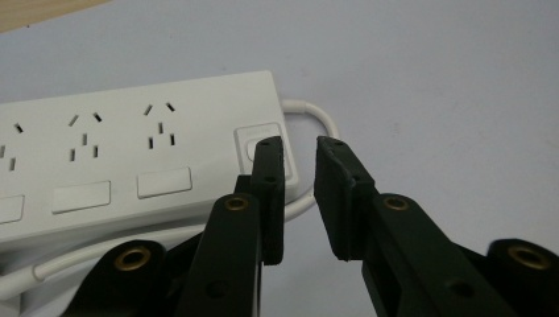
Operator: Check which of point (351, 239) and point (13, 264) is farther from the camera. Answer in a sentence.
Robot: Point (13, 264) is farther.
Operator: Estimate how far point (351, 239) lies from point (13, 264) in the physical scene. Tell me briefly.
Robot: Around 19.2 centimetres, point to point.
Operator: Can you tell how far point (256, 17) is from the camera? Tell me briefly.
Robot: Roughly 25.0 centimetres.
